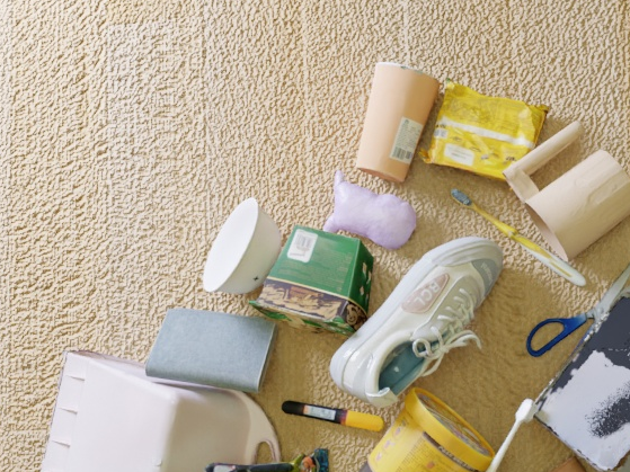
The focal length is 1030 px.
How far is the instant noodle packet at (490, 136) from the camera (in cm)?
119.0
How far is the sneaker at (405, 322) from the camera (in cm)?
111.3
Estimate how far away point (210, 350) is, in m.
1.17
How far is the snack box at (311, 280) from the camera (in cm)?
115.8
